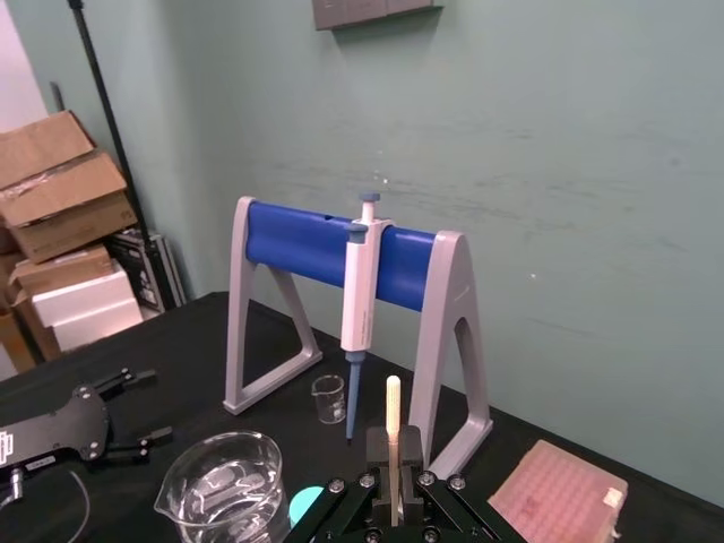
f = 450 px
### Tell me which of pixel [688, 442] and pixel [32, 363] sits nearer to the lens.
pixel [688, 442]

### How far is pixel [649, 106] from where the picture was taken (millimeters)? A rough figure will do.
571 mm

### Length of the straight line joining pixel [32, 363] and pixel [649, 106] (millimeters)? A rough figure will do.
2395 mm

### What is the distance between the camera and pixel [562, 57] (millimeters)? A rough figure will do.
615 mm

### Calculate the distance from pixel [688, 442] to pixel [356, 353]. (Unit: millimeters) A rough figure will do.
619 mm

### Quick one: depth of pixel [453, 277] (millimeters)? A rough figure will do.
372 mm

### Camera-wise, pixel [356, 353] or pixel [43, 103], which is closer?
pixel [356, 353]

